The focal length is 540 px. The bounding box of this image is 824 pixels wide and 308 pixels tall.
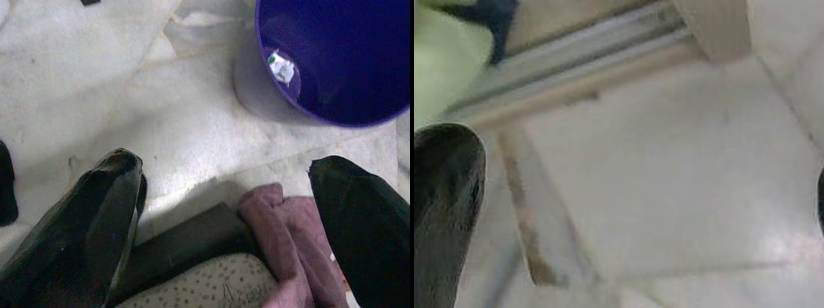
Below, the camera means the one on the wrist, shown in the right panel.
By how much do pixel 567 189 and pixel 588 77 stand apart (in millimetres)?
156

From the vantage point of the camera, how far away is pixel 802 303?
0.644 m

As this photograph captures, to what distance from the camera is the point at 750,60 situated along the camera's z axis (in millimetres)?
665

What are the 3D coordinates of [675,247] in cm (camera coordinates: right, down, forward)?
(7.2, 11.8, 69.0)

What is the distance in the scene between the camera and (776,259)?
0.655m

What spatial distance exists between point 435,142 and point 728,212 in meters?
0.608

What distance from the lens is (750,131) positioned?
2.191 feet

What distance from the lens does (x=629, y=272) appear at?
0.702m

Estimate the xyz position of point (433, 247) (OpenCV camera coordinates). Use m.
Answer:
(-0.026, 0.013, 0.076)

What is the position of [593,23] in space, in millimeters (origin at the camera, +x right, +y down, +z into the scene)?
(-30, -155, 635)

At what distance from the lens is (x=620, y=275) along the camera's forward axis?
70.6 centimetres

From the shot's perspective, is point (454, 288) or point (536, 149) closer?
point (454, 288)

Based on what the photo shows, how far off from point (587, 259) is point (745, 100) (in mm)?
289

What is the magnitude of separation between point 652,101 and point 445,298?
0.624 meters

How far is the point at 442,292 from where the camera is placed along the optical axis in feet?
0.272

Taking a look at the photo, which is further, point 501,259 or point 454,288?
point 501,259

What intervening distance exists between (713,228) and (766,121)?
0.486ft

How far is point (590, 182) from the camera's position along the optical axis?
720 mm

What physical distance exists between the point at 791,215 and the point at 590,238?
0.834ft

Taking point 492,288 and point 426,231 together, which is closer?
point 426,231

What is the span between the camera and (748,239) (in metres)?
0.663

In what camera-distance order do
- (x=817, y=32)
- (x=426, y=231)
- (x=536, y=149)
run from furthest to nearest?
1. (x=536, y=149)
2. (x=817, y=32)
3. (x=426, y=231)

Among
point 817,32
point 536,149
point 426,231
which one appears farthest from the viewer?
point 536,149
